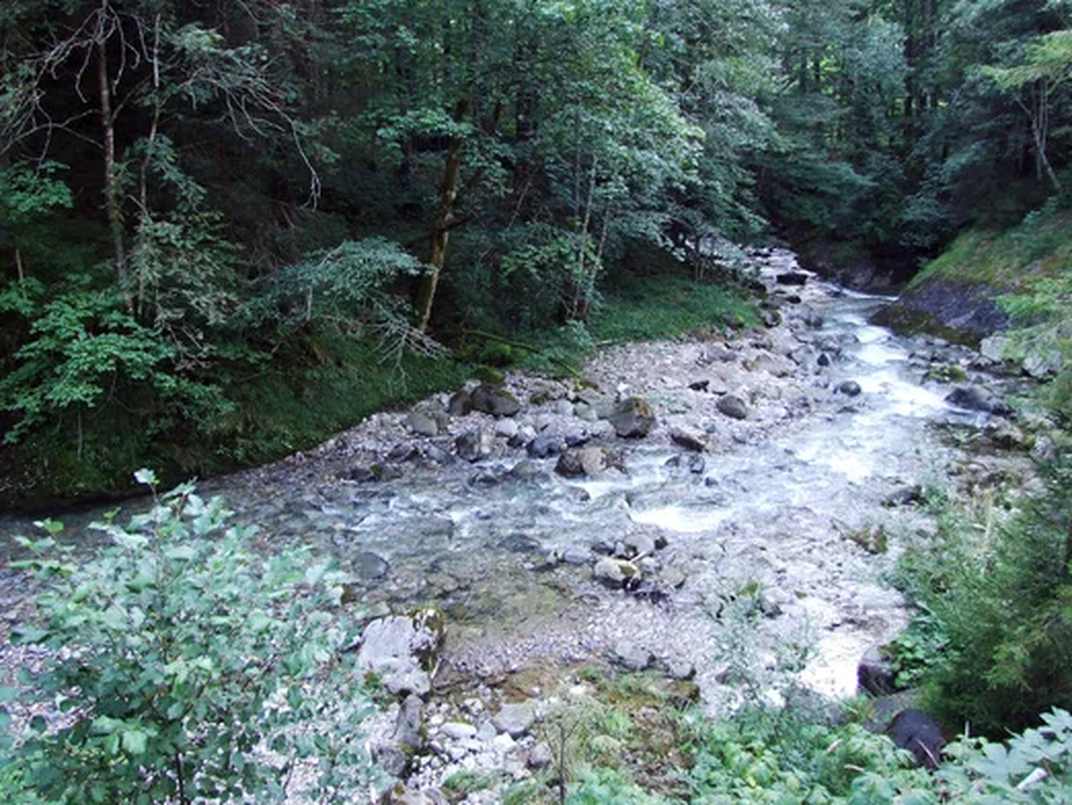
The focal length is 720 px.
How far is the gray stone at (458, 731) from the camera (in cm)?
522.3
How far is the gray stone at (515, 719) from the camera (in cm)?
532.0
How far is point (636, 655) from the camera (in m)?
6.090
